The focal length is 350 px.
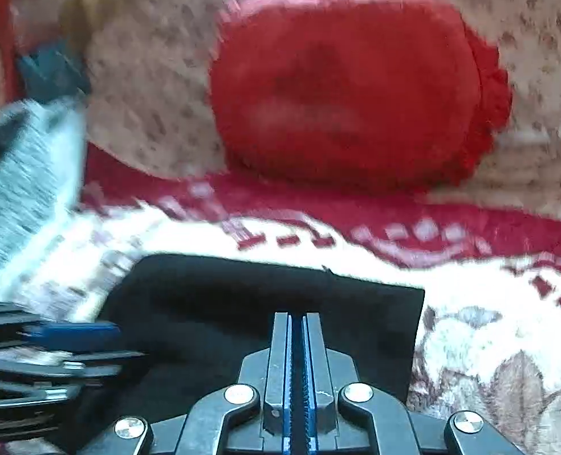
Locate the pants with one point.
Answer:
[228,315]

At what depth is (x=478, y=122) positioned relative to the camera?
37.4 cm

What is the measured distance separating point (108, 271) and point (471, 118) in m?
0.442

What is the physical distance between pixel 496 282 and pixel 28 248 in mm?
529

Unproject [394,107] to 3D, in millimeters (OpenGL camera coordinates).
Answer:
(134, 143, -385)

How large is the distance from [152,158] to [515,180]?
65.0 cm

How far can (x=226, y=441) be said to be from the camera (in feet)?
0.215

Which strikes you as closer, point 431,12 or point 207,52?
point 431,12

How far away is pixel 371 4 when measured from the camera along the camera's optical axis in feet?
1.186

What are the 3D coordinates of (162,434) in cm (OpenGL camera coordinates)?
(-2.7, -4.7, -6.7)

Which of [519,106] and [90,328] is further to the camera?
[519,106]

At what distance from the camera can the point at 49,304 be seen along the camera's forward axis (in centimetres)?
29.5

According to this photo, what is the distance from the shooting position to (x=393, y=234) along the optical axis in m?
0.300

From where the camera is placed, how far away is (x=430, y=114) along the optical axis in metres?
0.375

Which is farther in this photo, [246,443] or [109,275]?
[109,275]

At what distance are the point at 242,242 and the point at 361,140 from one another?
201 millimetres

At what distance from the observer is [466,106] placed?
363mm

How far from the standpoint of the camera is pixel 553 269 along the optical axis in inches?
8.46
